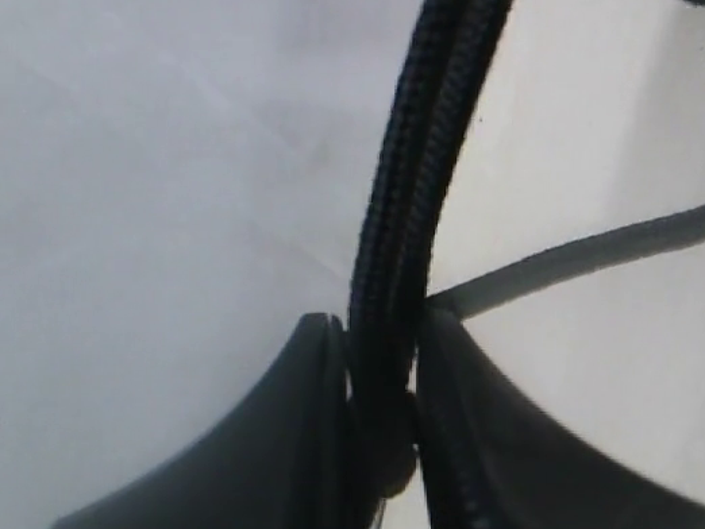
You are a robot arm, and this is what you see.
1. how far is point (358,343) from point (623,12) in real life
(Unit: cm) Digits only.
25.6
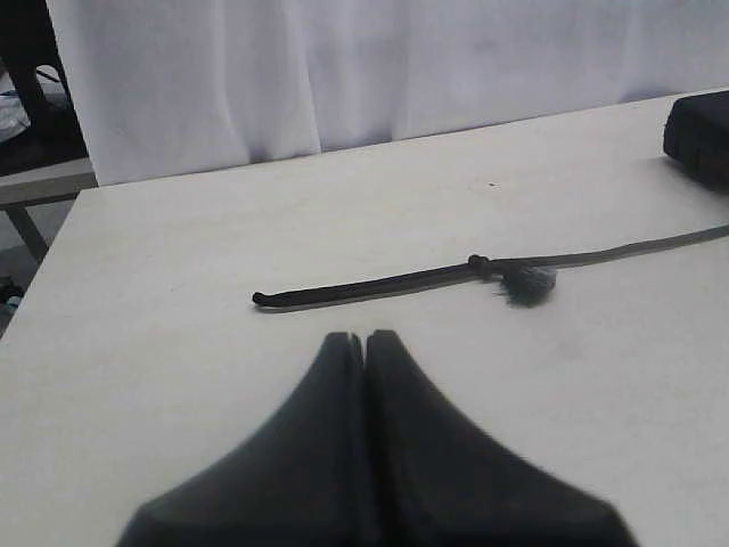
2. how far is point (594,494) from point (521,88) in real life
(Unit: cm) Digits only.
51.5
